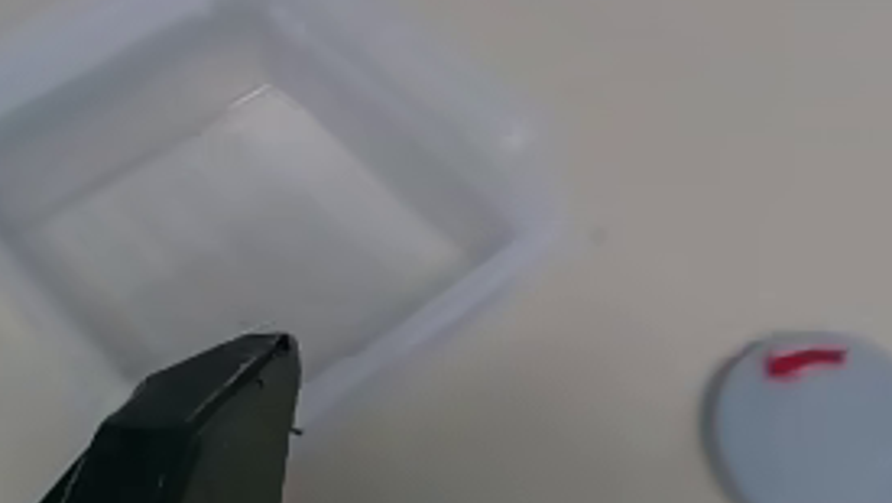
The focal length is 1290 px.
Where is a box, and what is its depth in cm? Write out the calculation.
Position in the image: (212, 176)
Endpoints: (65, 321), (394, 17)
Size in pixels = sqrt((394 - 65)^2 + (321 - 17)^2) = 448 px
Physical size: about 10.9 cm
Distance from the camera = focal length * physical size / size in pixels = 1290 * 10.9 / 448 = 31.4 cm
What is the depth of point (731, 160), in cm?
32.7
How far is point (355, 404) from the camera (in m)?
0.281
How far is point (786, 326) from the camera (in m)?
0.299
